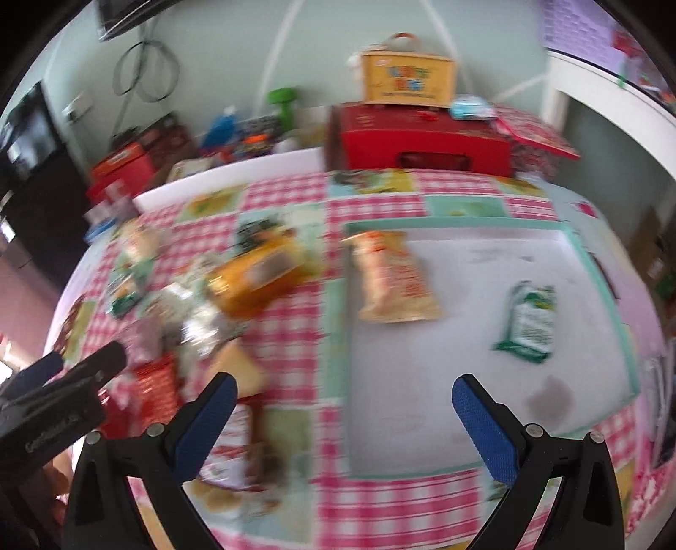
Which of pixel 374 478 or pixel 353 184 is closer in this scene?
pixel 374 478

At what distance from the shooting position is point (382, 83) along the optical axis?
1.339 feet

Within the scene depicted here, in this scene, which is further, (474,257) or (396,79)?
(396,79)

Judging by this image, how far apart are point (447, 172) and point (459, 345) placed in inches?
10.73

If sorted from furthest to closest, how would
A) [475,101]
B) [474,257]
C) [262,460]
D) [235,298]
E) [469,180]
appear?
[475,101] → [469,180] → [474,257] → [235,298] → [262,460]

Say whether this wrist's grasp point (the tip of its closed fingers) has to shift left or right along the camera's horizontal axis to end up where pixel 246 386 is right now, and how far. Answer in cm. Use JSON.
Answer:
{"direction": "left", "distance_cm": 7.4}

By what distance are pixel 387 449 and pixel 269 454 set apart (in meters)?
0.09

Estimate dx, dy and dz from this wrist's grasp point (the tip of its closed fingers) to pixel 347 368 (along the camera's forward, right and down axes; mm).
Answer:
(76, 3, 20)

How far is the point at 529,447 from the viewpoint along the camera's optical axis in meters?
0.06

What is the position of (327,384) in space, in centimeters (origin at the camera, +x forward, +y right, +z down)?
(20.1, -1.2, 6.9)

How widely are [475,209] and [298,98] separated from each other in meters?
0.53

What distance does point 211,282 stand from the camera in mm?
227

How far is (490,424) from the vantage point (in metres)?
0.07

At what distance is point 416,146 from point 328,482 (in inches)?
19.22

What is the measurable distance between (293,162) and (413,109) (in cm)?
32.0

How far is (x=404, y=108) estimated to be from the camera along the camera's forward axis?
456mm

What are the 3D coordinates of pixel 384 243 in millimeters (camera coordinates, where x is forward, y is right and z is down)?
(224, 37, -48)

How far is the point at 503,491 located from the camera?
13.1cm

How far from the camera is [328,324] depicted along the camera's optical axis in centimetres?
23.2

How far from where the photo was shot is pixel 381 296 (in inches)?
7.73

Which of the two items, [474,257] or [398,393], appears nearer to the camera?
[398,393]

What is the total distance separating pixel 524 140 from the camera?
1.100ft

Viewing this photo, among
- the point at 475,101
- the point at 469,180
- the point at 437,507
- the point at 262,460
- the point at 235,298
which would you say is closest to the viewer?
the point at 437,507

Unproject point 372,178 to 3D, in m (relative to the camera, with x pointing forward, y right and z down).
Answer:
(0.335, 0.042, -0.166)

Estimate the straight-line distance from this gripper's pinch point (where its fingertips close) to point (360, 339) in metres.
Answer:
0.09

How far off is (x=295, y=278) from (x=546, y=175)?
0.65 meters

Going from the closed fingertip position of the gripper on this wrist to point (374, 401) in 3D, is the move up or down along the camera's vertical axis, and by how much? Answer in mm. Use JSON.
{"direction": "down", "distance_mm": 43}
